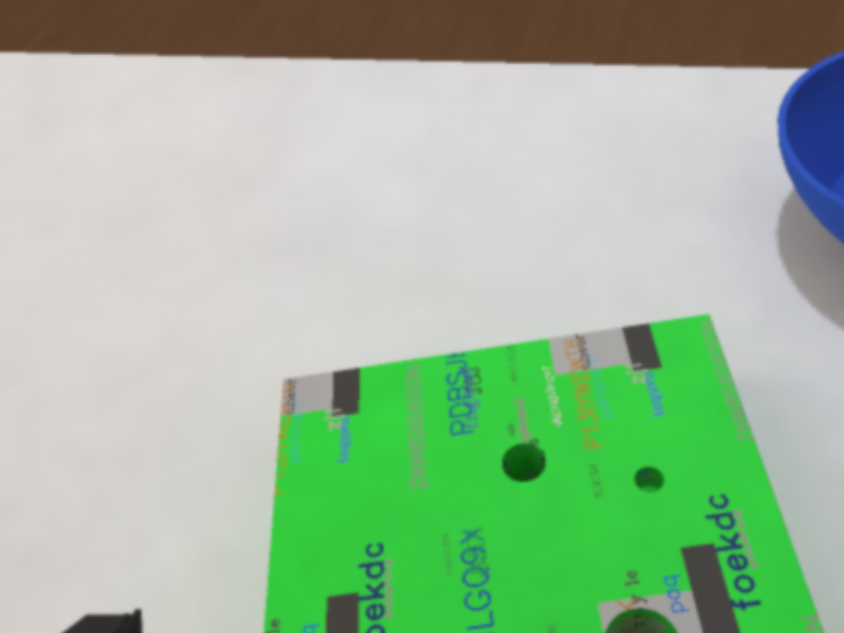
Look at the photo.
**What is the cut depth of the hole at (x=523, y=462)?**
0.02 meters

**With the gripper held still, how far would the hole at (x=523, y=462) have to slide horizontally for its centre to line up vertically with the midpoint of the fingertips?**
0.10 meters

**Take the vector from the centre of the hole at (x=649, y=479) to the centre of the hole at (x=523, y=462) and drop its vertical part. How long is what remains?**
0.04 meters

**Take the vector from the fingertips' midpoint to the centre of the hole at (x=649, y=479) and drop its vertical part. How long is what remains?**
0.09 meters

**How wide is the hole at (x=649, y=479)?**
0.01 meters

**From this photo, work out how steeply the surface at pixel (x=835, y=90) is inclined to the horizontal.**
67 degrees

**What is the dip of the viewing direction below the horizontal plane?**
48 degrees

